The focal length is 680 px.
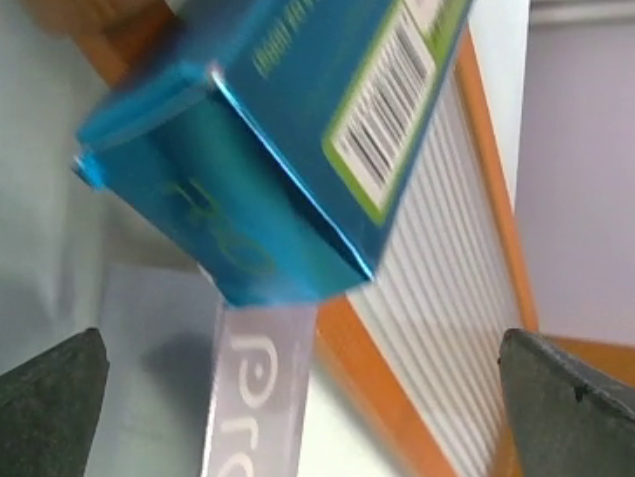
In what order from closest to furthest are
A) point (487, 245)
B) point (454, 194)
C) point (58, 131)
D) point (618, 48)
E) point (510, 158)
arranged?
point (58, 131)
point (454, 194)
point (487, 245)
point (510, 158)
point (618, 48)

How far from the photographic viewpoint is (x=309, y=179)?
11.4cm

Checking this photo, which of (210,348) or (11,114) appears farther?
(210,348)

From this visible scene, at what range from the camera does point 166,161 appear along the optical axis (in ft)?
0.36

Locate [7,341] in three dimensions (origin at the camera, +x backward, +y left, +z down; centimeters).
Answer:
(-14.5, 6.7, 2.2)

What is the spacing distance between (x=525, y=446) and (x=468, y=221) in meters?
0.27

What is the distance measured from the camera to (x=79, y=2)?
12.1 centimetres

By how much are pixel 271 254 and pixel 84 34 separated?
0.05m

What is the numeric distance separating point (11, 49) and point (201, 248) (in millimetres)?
61

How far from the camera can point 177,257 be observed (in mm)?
187

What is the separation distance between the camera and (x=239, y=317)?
160 millimetres

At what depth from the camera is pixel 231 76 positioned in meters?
0.10

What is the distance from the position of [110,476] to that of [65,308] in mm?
45

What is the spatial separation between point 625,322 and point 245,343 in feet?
1.52

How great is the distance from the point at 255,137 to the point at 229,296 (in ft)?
0.14

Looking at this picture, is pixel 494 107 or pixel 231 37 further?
pixel 494 107

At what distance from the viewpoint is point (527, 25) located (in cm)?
57.0

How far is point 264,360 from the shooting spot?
0.562 ft

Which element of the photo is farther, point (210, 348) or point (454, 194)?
point (454, 194)

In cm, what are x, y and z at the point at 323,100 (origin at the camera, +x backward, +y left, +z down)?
(-12.0, -0.1, -2.4)

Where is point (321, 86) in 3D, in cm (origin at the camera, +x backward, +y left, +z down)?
(-12.0, -0.1, -2.6)

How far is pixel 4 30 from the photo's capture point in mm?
139

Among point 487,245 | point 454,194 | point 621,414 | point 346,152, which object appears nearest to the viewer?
point 621,414
